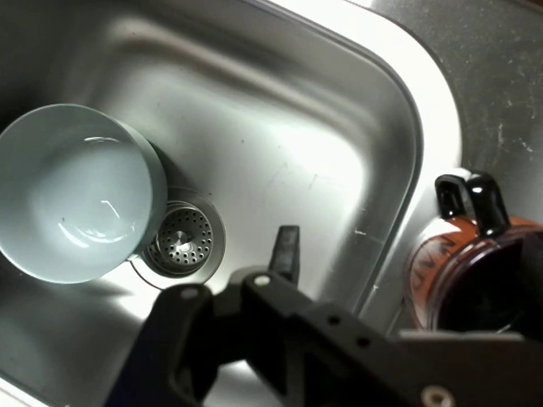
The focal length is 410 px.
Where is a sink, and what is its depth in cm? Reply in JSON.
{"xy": [440, 119], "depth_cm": 28.2}
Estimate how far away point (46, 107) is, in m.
0.409
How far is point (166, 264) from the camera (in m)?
0.478
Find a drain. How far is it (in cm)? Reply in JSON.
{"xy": [185, 240], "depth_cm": 47.4}
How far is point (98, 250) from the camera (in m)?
0.470
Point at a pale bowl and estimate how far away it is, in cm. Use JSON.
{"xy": [67, 198], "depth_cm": 47.8}
